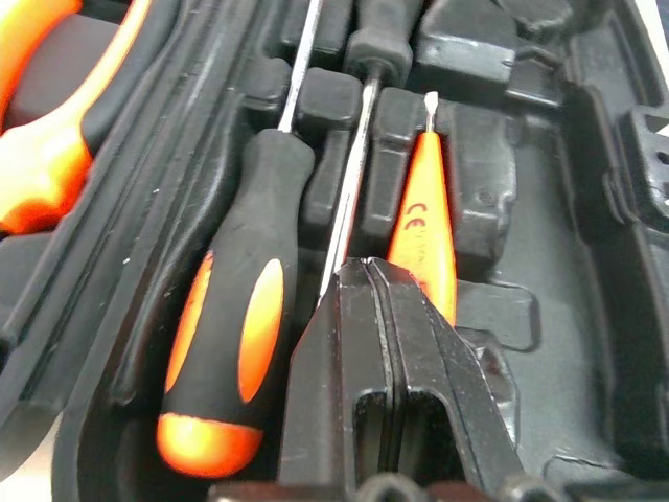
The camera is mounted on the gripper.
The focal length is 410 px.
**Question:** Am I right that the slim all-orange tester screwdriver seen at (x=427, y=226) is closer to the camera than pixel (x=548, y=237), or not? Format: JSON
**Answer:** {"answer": true}

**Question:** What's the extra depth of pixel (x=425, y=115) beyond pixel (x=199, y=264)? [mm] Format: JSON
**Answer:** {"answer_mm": 26}

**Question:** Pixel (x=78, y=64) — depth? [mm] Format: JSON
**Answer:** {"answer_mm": 120}

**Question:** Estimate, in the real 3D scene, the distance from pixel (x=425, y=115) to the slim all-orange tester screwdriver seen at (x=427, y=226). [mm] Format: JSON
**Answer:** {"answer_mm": 39}

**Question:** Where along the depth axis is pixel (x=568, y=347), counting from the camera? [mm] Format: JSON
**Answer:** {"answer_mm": 115}

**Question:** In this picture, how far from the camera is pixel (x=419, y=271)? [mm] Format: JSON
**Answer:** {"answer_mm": 102}

